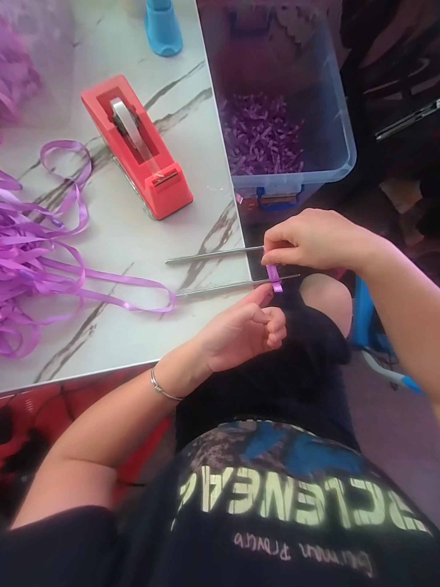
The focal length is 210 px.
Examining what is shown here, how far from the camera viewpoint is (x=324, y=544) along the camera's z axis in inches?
6.36

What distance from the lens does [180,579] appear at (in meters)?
0.134

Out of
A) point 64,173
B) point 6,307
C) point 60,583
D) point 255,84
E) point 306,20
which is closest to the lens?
point 60,583

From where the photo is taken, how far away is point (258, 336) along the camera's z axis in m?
0.272

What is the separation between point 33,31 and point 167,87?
0.170 metres

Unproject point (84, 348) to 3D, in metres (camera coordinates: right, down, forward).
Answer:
(-0.176, 0.072, 0.280)

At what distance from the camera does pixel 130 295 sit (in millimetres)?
291

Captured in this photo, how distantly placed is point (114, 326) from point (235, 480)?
219 mm

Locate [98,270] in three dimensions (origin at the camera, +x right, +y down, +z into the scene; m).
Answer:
(-0.164, -0.031, 0.288)

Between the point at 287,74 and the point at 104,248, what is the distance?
2.589 feet

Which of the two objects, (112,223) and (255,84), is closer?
(112,223)

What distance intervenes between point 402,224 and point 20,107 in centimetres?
136.6

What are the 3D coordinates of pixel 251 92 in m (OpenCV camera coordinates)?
(0.100, -0.635, 0.678)

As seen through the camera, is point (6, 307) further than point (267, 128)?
No

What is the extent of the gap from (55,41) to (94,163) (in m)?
0.160

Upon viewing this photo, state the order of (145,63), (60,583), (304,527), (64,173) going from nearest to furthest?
(60,583) < (304,527) < (64,173) < (145,63)

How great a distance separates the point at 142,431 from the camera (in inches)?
10.17

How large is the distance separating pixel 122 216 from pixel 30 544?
325 mm

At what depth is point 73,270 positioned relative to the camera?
0.940 feet

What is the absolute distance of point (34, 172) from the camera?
0.308 metres

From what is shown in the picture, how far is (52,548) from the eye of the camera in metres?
0.153

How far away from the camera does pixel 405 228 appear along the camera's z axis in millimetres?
1040

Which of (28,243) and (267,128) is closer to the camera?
(28,243)
